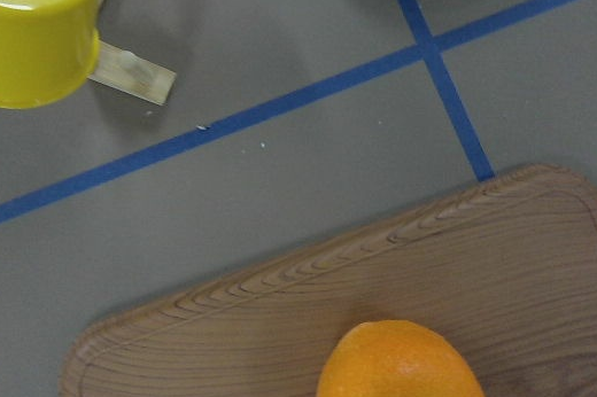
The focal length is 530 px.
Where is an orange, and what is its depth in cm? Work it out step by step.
Location: (390, 360)
Edges: (327, 360), (464, 360)
Apparent size = 464 − 327 = 137 px
Real size ≈ 5.9 cm
Depth = focal length × real size ÷ apparent size = 530 × 5.9 ÷ 137 = 22.8 cm
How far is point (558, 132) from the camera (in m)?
0.297
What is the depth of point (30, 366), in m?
0.284
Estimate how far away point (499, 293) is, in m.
0.272
